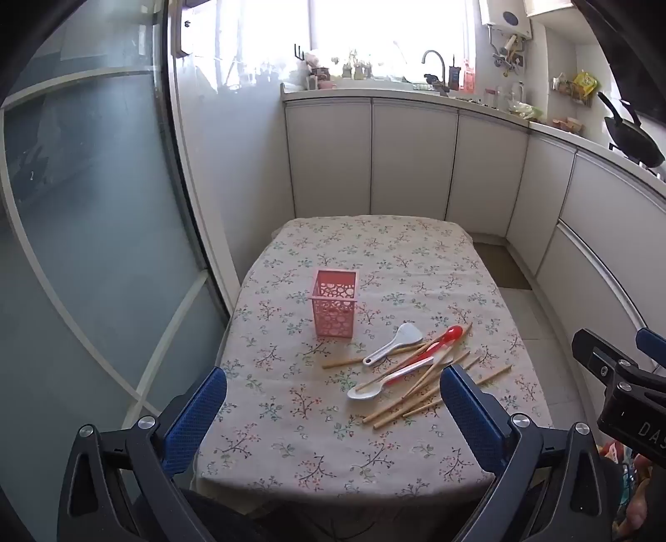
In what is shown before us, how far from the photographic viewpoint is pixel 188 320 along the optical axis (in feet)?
1.24

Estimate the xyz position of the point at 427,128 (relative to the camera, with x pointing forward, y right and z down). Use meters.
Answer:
(0.949, 0.429, -0.759)

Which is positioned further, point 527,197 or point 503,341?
point 527,197

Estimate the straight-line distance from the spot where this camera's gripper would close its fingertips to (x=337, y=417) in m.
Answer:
0.27

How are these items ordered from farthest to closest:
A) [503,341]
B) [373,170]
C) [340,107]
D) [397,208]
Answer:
[397,208] → [373,170] → [340,107] → [503,341]

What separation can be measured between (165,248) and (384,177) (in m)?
1.09

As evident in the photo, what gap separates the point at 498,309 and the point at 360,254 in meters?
0.38

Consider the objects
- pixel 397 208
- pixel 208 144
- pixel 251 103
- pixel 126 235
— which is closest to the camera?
pixel 126 235

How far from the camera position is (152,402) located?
0.26 m

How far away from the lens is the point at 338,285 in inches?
18.80

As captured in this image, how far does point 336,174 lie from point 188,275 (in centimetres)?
99.6

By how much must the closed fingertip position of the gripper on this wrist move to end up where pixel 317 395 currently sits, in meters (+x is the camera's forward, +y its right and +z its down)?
(0.257, -0.027, 0.128)

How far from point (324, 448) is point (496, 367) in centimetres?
34.0

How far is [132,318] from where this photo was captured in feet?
0.83

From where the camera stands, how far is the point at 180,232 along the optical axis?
1.173 feet

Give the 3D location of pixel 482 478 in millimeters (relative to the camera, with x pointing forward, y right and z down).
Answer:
(259, 220, 274)

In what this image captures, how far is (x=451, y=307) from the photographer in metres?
0.52

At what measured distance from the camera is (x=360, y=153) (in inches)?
42.73

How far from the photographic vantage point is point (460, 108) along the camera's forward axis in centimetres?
84.5

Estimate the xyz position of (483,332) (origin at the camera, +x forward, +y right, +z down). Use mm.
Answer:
(464, 307, 82)

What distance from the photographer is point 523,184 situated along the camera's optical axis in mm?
977

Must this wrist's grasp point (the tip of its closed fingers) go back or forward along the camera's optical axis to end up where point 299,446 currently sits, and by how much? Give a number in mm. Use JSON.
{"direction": "forward", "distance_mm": 192}

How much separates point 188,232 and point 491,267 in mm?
1326

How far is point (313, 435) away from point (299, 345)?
0.17 meters

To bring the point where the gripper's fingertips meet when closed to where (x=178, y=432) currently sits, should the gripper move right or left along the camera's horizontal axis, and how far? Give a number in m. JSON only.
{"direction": "left", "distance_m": 0.054}

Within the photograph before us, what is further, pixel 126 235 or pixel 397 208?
pixel 397 208

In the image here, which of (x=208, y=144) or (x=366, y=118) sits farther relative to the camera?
(x=366, y=118)
